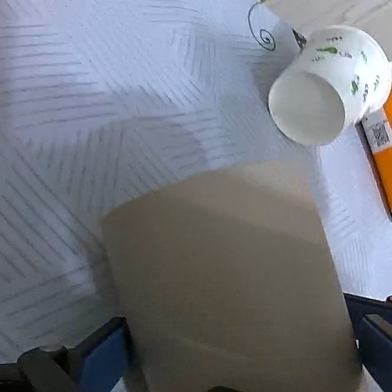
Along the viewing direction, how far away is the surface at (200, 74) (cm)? 24.1 centimeters
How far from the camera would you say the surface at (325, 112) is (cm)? 25.4 centimeters
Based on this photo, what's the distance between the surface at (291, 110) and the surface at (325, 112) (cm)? 2.3 centimeters
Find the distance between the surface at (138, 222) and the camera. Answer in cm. 12.0 centimeters
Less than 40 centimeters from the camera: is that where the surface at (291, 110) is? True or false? True
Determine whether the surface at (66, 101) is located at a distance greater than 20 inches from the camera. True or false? False
